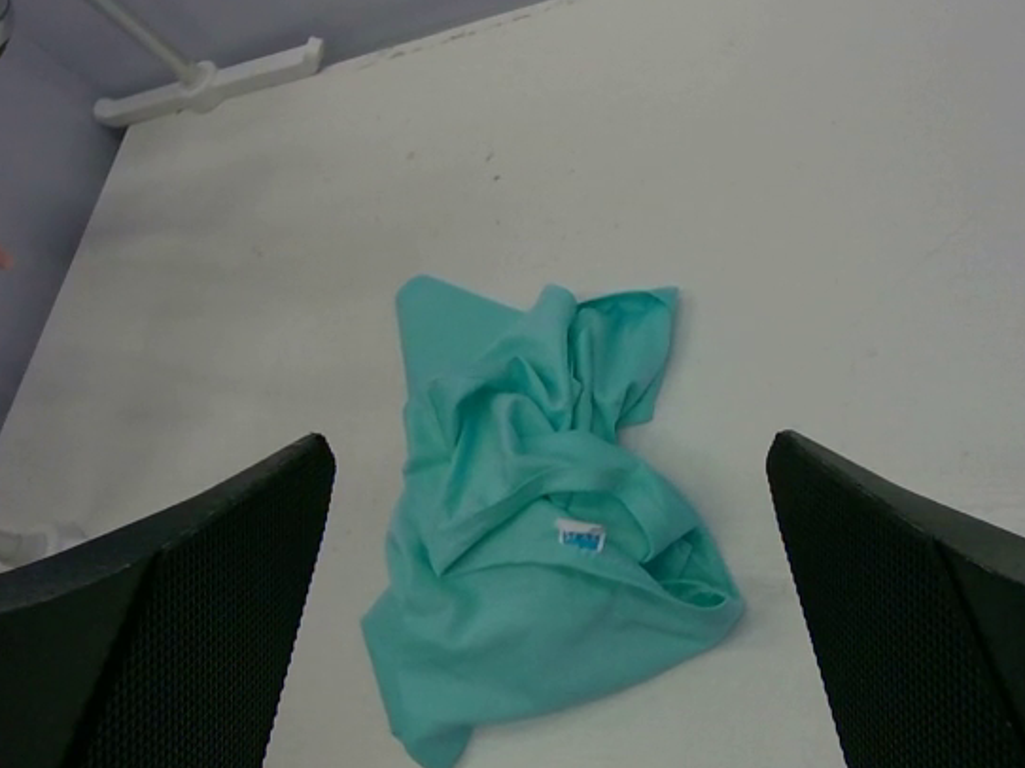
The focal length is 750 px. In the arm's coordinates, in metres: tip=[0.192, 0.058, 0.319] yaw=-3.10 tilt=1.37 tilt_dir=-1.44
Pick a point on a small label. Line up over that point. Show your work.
Small label: at (587, 538)
Going straight down, the gripper lands at: (792, 618)
Gap right in the picture ≈ -0.091 m
Gap up in the picture ≈ 0.039 m
Picture right, in the arm's axes = (cos(yaw), sin(yaw)) = (cos(-3.10), sin(-3.10)) = (-0.999, -0.042)
Picture up, in the arm's axes = (-sin(yaw), cos(yaw)) = (0.042, -0.999)
Move = gap right × picture right + gap up × picture up = -0.091 × (-0.999, -0.042) + 0.039 × (0.042, -0.999) = (0.093, -0.035) m
Target = tip + move = (0.192, 0.058) + (0.093, -0.035) = (0.285, 0.023) m
Length of the move = √(0.093² + (-0.035)²) = 0.099 m
Lined up already (within 0.02 m)? 0.099 ≥ 0.02, so no
